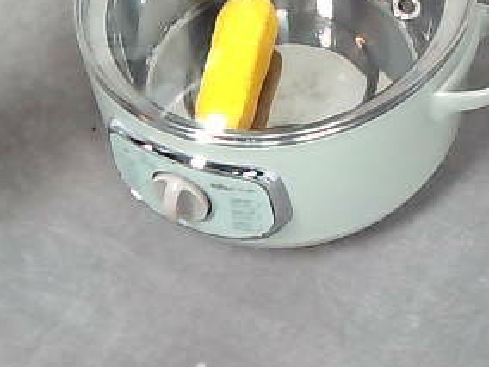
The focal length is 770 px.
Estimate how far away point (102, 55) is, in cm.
47.1
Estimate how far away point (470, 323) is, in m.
0.485
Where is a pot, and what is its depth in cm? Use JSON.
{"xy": [322, 181], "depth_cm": 44.2}
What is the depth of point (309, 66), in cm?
56.1
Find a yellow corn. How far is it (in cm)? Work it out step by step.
Position in the image: (236, 64)
Endpoints: (208, 54), (270, 70)
Size in pixels = √((270 - 208)² + (70 - 54)²) = 64 px
Physical size ≈ 4.3 cm
Distance = focal length · physical size / size in pixels = 770 · 4.3 / 64 = 51.7 cm
